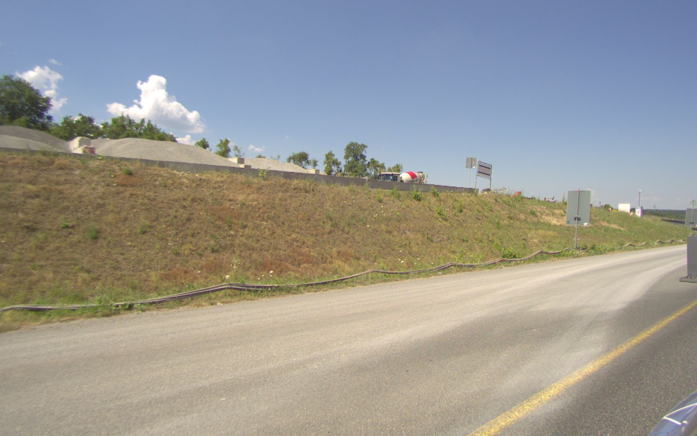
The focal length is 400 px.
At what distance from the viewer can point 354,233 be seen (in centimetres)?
1595

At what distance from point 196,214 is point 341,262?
4960 mm

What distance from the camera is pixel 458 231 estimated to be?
816 inches

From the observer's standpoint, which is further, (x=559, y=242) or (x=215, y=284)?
(x=559, y=242)

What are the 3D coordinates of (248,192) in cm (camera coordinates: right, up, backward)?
(-385, 96, -1545)

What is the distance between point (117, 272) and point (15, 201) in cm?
368

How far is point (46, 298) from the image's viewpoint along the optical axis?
744cm

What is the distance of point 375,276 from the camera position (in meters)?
11.1

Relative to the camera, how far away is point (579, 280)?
1037 cm

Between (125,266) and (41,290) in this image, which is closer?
(41,290)

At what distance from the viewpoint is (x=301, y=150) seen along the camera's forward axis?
255 ft

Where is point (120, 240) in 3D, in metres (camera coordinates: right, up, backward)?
(-6.05, -0.57, -10.73)

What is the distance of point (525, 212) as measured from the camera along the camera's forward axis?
28665 mm

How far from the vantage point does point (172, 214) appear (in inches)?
492

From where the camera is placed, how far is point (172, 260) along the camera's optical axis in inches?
424

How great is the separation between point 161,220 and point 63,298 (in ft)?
13.7

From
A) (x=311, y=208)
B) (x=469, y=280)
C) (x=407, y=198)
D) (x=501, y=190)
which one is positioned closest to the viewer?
(x=469, y=280)

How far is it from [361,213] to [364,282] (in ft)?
24.8

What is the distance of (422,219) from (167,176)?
11.9m

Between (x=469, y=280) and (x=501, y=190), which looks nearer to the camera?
(x=469, y=280)

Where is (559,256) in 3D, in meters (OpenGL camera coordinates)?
(9.71, -1.72, -18.13)

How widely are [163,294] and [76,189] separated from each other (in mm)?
5593

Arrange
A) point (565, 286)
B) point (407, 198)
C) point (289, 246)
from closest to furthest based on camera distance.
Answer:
point (565, 286) → point (289, 246) → point (407, 198)
